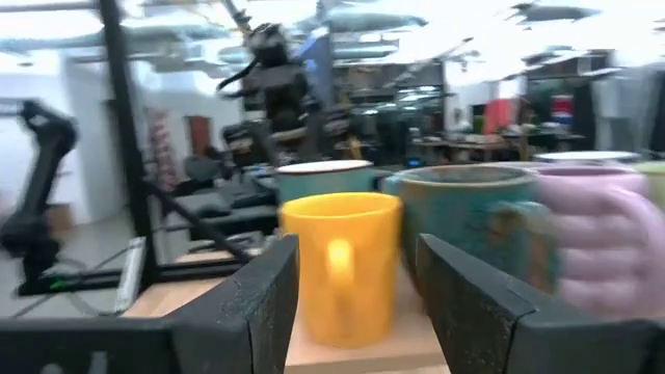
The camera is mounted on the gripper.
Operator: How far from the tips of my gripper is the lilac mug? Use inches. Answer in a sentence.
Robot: It's 8.5 in.
